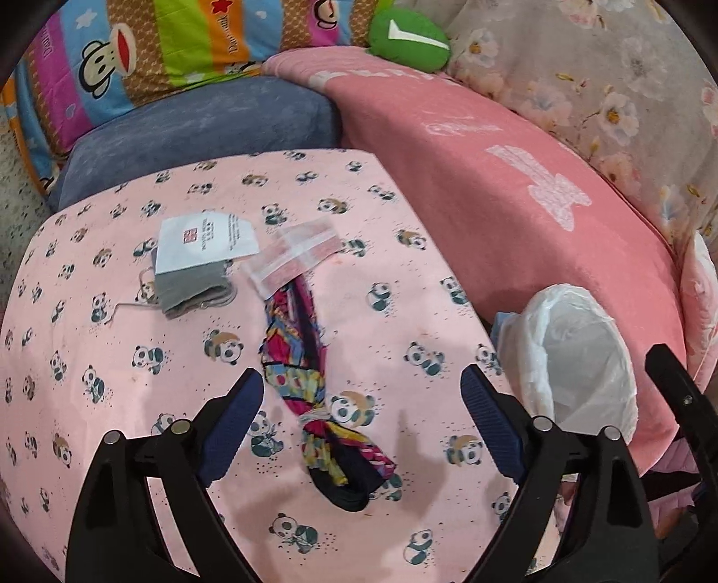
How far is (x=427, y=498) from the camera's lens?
0.166m

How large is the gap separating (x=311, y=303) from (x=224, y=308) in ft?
0.265

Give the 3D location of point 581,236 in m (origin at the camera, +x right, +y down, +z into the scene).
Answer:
(0.373, -0.092, 0.347)

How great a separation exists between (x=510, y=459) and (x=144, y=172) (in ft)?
2.063

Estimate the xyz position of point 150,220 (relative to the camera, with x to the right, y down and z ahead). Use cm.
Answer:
(-26.1, -8.8, 26.3)

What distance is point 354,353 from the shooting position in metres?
0.226

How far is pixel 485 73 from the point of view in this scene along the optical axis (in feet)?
2.458

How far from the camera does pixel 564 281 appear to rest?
1.105ft

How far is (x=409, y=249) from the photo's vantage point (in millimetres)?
304

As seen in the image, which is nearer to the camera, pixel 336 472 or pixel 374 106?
pixel 336 472

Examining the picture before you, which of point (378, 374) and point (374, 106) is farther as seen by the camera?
point (374, 106)

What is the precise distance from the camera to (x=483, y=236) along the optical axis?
0.428 meters

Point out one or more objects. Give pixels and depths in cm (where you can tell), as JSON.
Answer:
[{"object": "folded grey cloth", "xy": [193, 292], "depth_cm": 21.0}, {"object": "striped monkey-print cushion", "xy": [134, 67]}, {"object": "pink blanket", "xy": [515, 179], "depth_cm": 37.9}, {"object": "blue cushion", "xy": [202, 130], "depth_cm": 43.9}, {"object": "white printed card", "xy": [207, 242], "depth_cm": 24.2}, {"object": "long multicoloured fabric strip", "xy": [295, 354], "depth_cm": 19.7}]

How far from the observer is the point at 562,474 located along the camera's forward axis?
0.045 meters

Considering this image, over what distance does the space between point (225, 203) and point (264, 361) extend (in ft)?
0.694

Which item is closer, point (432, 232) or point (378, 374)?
point (378, 374)

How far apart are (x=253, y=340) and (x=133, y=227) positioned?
23.4 centimetres

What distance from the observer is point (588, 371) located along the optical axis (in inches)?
12.76
